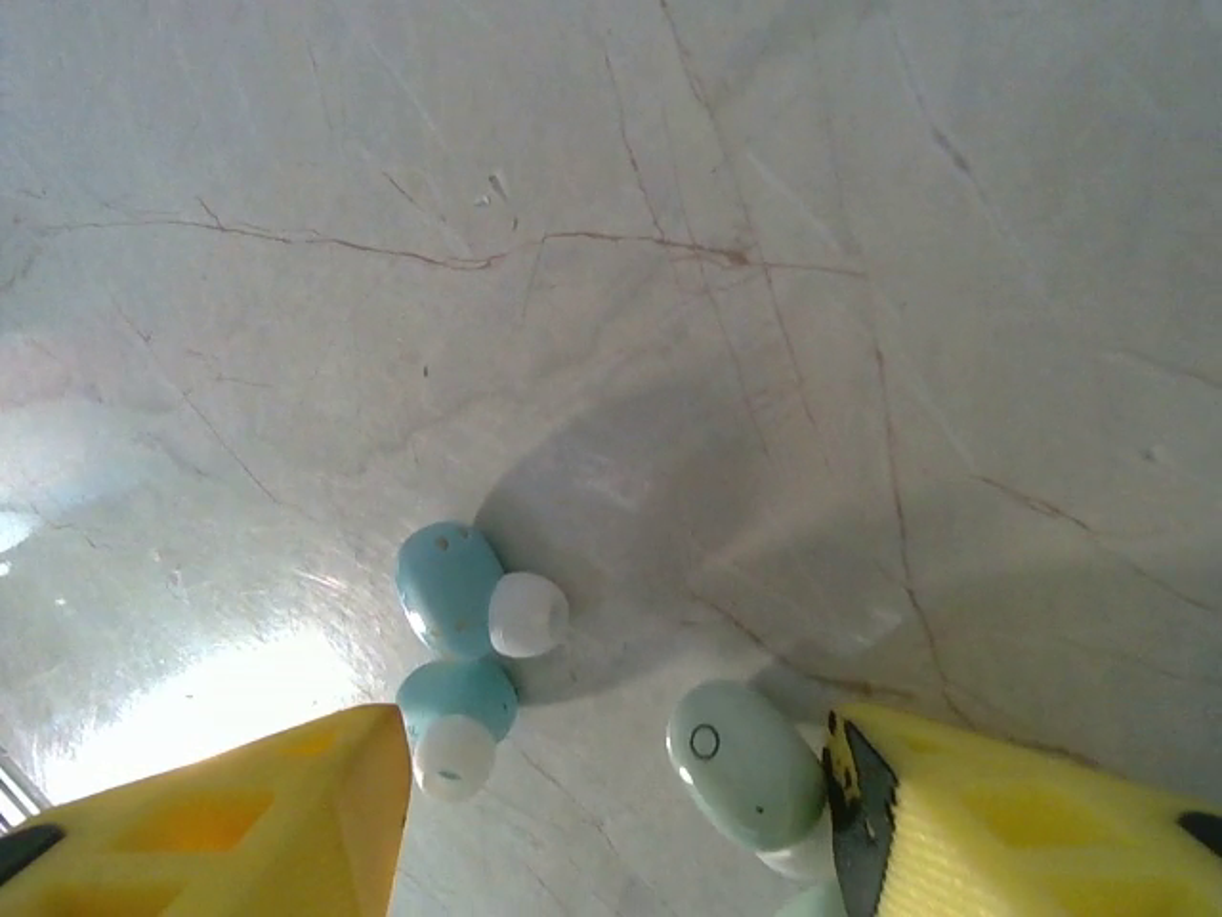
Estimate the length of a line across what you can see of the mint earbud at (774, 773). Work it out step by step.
True size ~ 1.5 cm
Opposite edges: (715, 825), (810, 743)
Apparent size = sqrt((810 - 715)**2 + (825 - 743)**2) = 125 px
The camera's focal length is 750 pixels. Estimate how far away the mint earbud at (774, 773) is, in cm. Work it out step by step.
Depth = focal length * true size / apparent size = 750 * 1.5 / 125 = 9.0 cm
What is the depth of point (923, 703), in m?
0.089
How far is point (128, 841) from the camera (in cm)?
6.3
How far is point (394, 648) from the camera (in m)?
0.141
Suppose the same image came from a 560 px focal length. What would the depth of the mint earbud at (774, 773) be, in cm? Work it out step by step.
Depth = focal length * true size / apparent size = 560 * 1.5 / 125 = 6.7 cm
